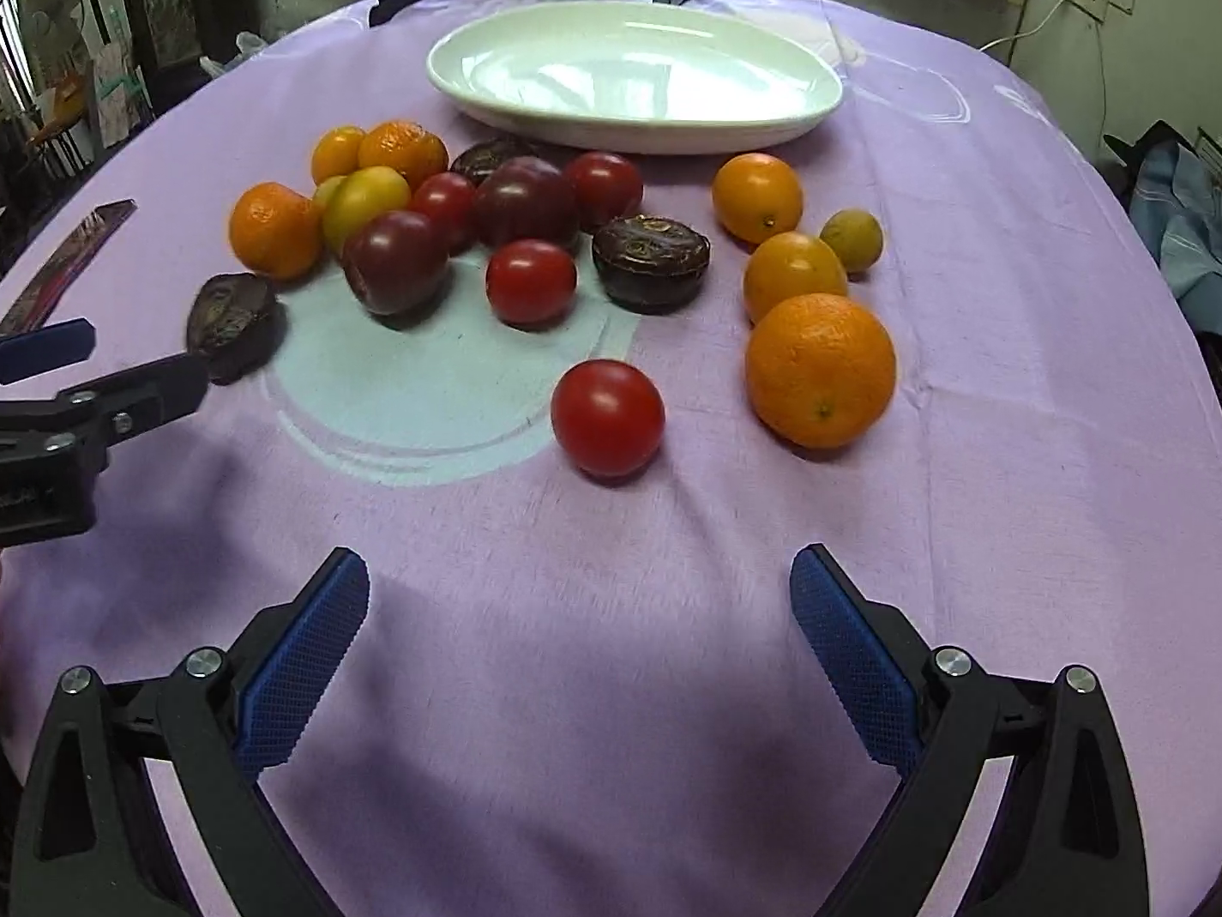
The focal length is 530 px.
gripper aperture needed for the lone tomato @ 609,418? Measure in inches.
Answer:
around 1.1 inches
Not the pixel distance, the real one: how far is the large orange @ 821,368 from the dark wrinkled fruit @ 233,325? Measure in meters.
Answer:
around 0.192 meters
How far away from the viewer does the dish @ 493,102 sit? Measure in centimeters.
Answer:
around 21.3 centimeters
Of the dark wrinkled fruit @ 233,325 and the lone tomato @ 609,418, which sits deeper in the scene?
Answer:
the dark wrinkled fruit
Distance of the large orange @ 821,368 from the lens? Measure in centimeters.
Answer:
around 12.5 centimeters
